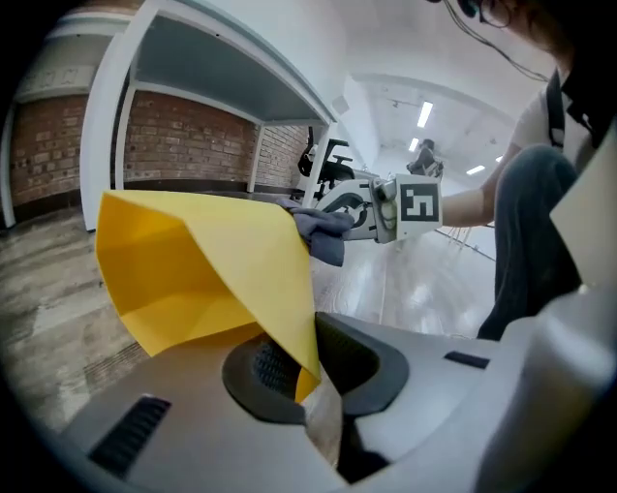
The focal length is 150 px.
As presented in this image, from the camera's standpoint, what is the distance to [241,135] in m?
1.072

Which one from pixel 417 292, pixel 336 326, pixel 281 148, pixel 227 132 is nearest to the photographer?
pixel 336 326

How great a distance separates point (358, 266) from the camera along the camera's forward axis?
1.744 feet

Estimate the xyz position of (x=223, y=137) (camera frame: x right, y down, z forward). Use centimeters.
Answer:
(-71.5, -91.1, 94.8)

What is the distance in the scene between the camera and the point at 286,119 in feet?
3.242

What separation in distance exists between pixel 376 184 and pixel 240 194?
1342 mm

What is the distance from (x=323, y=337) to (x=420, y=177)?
0.706 ft

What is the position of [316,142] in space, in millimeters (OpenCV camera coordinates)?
(72, -975, 1203)

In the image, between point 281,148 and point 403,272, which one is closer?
point 403,272

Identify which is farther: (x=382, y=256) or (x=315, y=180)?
(x=315, y=180)

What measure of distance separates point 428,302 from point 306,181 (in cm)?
214.2

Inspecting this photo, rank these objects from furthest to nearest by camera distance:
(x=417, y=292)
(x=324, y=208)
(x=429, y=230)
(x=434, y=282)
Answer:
(x=434, y=282), (x=417, y=292), (x=324, y=208), (x=429, y=230)

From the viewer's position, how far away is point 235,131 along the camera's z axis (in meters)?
1.007

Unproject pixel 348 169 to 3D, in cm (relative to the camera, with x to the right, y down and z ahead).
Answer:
(34.9, -68.2, 117.4)

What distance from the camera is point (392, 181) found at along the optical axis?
0.175 m

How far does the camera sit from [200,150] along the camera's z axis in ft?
2.821

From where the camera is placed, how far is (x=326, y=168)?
4.061 feet

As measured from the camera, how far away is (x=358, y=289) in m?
0.406

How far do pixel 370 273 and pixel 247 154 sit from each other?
4.865ft

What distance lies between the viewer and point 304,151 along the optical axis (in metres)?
1.211

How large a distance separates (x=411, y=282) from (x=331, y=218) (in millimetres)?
537

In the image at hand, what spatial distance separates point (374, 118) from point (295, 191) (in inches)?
148.00

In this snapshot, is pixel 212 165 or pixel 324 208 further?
pixel 212 165
